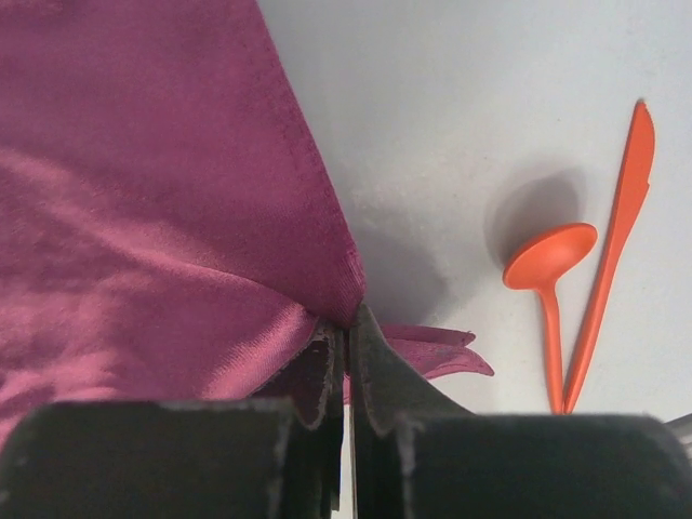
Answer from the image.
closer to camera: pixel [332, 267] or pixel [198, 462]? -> pixel [198, 462]
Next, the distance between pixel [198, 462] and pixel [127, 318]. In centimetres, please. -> 15.8
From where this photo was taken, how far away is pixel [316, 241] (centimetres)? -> 15.5
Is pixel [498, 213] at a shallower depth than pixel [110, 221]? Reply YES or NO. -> NO
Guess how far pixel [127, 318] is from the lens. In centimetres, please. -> 17.1
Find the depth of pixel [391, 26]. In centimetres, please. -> 13.9
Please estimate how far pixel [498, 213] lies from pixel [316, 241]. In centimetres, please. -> 8.0
